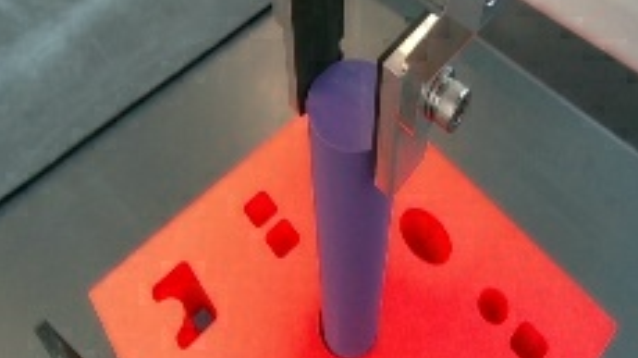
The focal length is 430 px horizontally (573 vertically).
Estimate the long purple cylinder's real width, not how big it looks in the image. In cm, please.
About 2.6 cm across.
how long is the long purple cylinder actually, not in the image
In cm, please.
About 12.8 cm.
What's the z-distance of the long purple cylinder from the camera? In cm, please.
Close to 15.3 cm.
